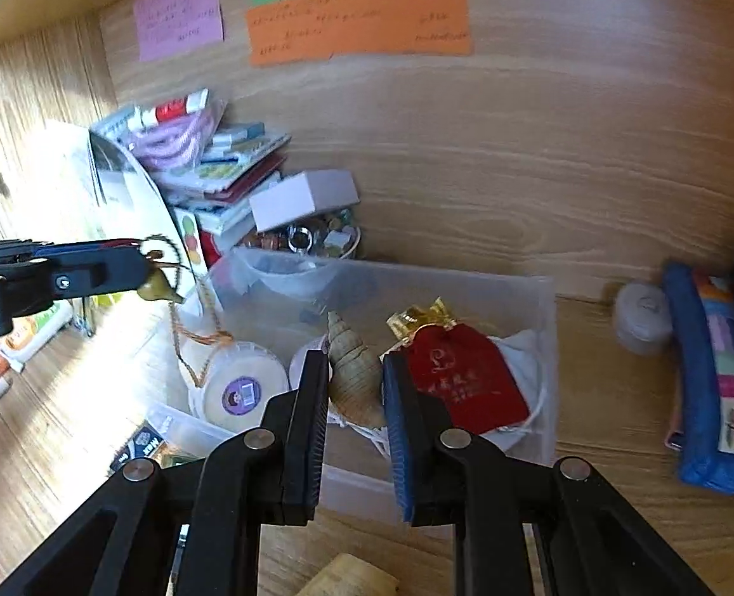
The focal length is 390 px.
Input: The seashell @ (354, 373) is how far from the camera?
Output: The distance from the camera to the seashell @ (354, 373) is 4.8 inches.
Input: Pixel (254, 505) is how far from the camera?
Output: The distance from the camera to pixel (254, 505) is 2.6 inches.
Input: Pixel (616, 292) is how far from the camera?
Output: The distance from the camera to pixel (616, 292) is 12.4 inches.
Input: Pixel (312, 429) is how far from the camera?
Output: The distance from the camera to pixel (312, 429) is 3.4 inches.
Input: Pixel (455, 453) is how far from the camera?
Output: The distance from the camera to pixel (455, 453) is 3.0 inches.
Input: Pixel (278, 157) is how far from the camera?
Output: The distance from the camera to pixel (278, 157) is 14.5 inches.
